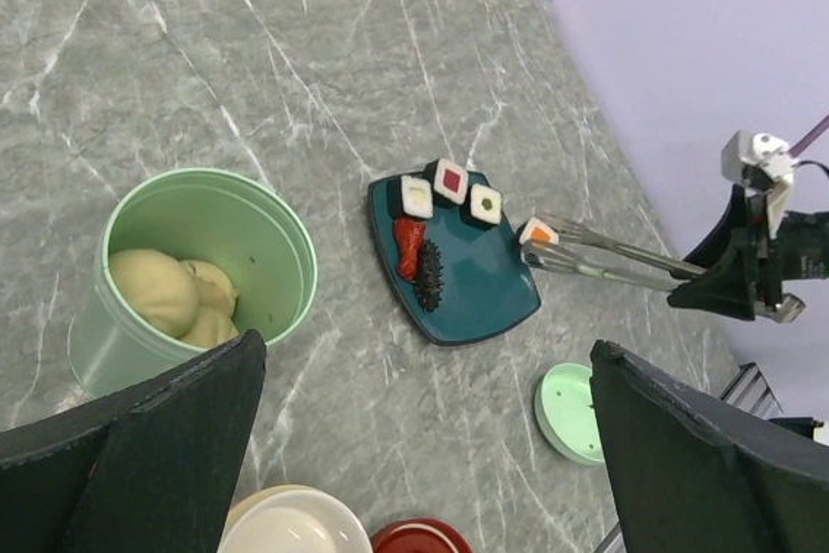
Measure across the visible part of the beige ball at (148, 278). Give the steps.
Real size ≈ 5.5 cm
Endpoints: (122, 252), (193, 323)
Size in the image = √((193 − 122)² + (323 − 252)²) = 100 px
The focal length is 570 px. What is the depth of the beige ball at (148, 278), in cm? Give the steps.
Distance = focal length × real size ÷ size in the image = 570 × 5.5 ÷ 100 = 31.4 cm
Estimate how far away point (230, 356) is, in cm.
13.0
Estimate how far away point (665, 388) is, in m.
0.107
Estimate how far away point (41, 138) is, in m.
0.407
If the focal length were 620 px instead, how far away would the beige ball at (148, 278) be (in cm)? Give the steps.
Distance = focal length × real size ÷ size in the image = 620 × 5.5 ÷ 100 = 34.1 cm
